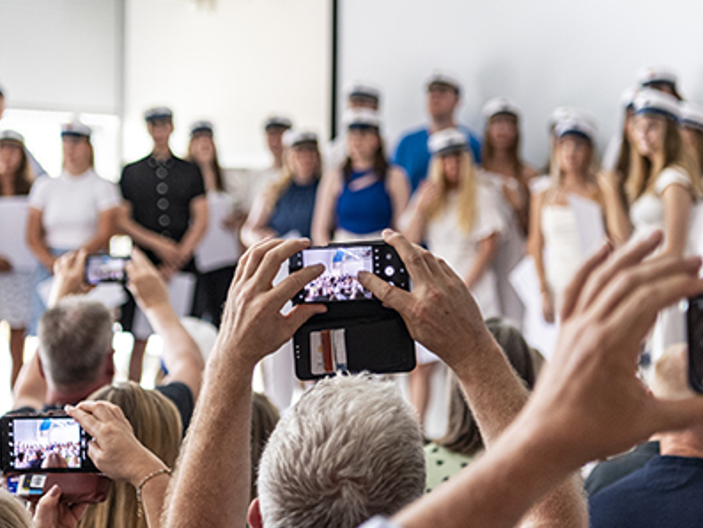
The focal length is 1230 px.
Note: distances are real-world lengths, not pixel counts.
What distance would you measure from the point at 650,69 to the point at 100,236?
2882mm

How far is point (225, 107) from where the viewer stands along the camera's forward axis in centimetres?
844

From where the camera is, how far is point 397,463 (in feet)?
3.92

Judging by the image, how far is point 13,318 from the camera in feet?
21.2

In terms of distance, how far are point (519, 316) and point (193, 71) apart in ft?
10.9

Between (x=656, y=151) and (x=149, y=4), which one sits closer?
(x=656, y=151)

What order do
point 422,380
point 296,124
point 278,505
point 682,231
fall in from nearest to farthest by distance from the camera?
point 278,505 < point 682,231 < point 422,380 < point 296,124

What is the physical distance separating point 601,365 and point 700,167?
15.6 ft

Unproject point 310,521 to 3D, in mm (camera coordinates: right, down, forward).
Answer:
(-39, 246, 1178)

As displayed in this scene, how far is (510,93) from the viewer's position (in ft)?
22.8

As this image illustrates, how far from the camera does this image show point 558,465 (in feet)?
2.63

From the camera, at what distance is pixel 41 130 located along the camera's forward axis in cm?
869

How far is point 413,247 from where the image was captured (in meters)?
1.35

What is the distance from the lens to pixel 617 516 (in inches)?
80.8

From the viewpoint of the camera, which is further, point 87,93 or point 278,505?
point 87,93

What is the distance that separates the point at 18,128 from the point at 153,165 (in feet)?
7.55

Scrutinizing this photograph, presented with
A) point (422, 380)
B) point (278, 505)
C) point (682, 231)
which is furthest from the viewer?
point (422, 380)

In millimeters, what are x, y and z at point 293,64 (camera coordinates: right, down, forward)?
(-382, -1308, 8111)

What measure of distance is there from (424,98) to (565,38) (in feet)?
3.48

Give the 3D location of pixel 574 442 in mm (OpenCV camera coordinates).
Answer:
(145, 115, 792)

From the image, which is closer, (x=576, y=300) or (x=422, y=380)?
(x=576, y=300)

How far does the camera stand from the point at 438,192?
609cm

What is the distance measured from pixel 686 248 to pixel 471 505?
14.6 ft
